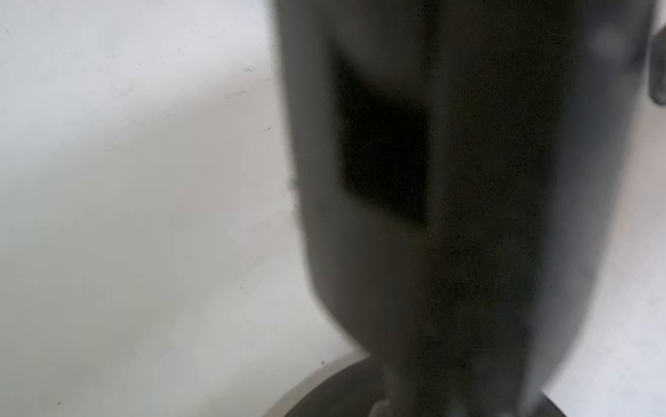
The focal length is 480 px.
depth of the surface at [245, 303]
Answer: 0.190 meters
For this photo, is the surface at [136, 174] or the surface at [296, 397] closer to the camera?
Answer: The surface at [296, 397]
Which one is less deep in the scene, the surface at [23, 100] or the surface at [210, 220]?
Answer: The surface at [210, 220]
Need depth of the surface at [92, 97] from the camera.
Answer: 0.258 meters
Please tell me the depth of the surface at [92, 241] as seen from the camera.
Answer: 0.207 meters
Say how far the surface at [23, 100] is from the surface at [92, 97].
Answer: 0.026 meters
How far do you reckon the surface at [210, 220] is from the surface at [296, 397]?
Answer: 0.078 meters
